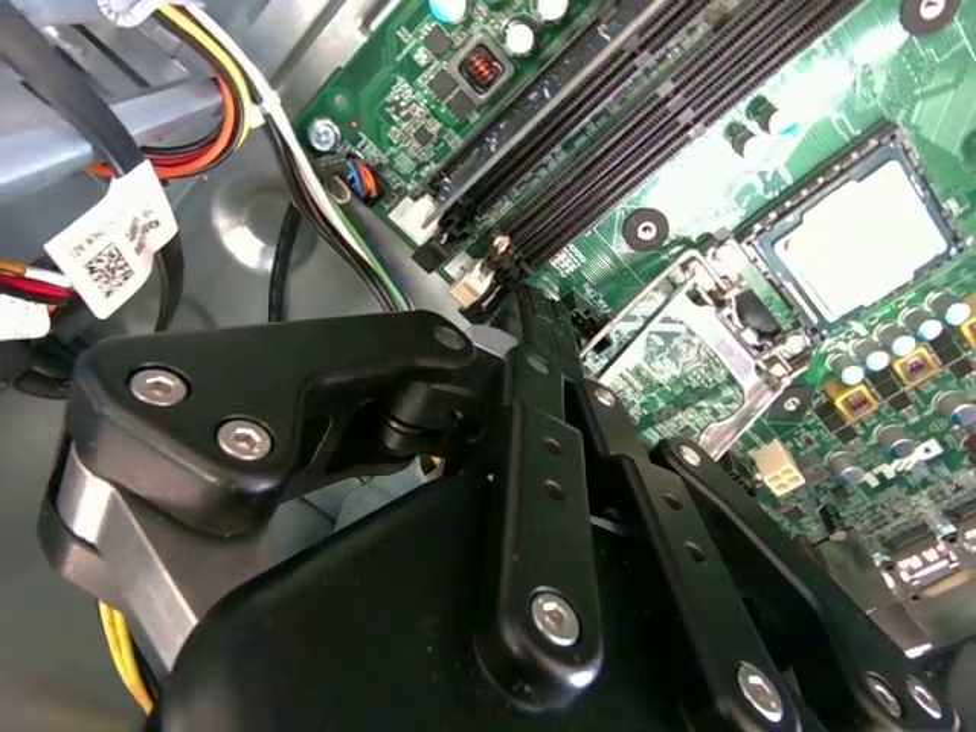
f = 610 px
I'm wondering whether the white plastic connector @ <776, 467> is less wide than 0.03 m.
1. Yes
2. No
1
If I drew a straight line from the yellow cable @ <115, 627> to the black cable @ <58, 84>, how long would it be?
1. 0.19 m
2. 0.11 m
2
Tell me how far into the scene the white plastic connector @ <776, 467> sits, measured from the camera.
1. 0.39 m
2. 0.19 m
2
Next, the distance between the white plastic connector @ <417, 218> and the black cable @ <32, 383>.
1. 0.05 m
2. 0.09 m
2
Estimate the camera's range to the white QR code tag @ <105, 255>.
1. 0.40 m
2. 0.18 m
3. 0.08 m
3
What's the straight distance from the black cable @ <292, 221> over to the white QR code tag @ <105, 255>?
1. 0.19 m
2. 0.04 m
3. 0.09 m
3
